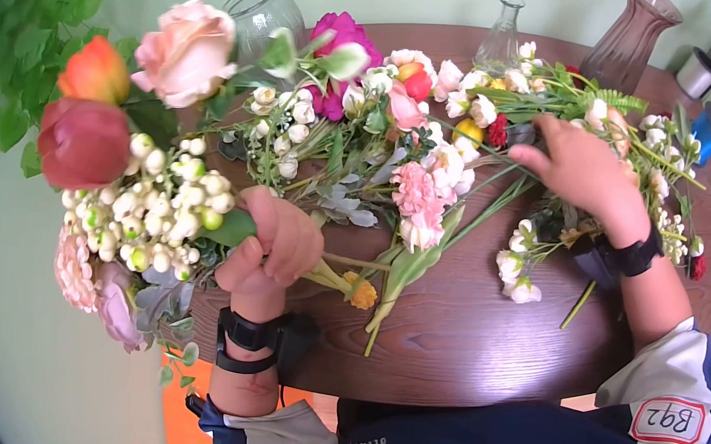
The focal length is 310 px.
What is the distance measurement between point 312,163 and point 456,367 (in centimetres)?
31.5

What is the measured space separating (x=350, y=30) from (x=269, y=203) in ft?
0.872

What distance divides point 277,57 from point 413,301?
28.7cm

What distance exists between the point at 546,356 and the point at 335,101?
1.319ft

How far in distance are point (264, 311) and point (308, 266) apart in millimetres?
72

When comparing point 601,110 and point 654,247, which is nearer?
point 654,247

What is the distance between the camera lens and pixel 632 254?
19.6 cm

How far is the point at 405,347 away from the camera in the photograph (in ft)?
1.059

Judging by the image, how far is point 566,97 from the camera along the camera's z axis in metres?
0.320

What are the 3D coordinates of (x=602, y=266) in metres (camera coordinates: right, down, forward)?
(0.246, 0.050, 0.239)

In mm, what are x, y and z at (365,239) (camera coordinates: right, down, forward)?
(11, 20, 372)

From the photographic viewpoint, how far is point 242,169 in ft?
1.399

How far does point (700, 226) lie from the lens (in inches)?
10.69

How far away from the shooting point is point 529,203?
347 millimetres

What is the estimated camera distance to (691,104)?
339 mm

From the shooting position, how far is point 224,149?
1.439ft

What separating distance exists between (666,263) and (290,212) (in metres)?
0.342

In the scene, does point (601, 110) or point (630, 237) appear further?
point (601, 110)

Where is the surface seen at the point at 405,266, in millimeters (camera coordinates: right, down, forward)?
(53, 48, 329)

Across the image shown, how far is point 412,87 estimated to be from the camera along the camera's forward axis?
36.2cm
